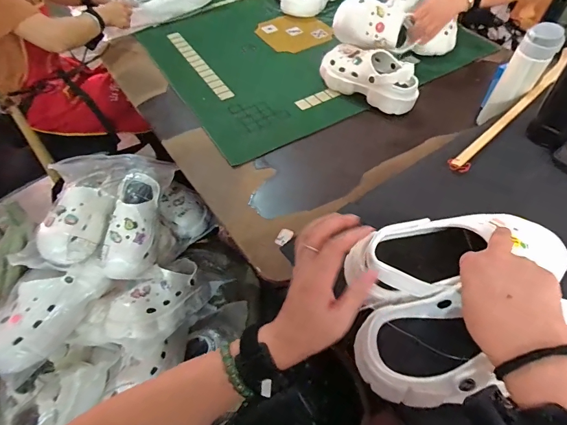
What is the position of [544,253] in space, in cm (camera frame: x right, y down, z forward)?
(29.8, 4.7, 41.5)

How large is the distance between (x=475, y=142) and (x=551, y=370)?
0.475 meters

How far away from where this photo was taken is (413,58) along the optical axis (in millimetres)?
1009

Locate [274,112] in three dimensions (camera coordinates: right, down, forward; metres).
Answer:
(-0.023, -0.251, 0.910)

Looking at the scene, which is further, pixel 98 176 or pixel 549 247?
pixel 98 176

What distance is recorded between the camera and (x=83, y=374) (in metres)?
0.677

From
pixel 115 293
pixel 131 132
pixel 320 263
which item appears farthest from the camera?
pixel 131 132

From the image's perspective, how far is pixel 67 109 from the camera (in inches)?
41.02

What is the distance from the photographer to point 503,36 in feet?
4.078

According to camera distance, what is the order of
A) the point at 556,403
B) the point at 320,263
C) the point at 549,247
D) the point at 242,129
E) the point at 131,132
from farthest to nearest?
the point at 131,132 > the point at 242,129 > the point at 549,247 > the point at 320,263 > the point at 556,403

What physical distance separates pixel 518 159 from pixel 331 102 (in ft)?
1.451

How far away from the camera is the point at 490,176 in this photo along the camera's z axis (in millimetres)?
613

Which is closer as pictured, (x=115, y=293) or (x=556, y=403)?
(x=556, y=403)

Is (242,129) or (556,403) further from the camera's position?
(242,129)

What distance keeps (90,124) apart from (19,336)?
724mm

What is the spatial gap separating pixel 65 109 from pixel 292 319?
100.4cm

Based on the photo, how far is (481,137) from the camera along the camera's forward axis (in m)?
0.646

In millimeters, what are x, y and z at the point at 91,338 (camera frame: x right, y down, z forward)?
(-392, 258, 742)

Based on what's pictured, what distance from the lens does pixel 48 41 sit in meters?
0.894

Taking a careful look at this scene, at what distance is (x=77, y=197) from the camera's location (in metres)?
0.768

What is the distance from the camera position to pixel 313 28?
1.136m

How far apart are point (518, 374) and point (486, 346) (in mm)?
27

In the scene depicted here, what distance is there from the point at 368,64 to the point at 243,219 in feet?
1.564
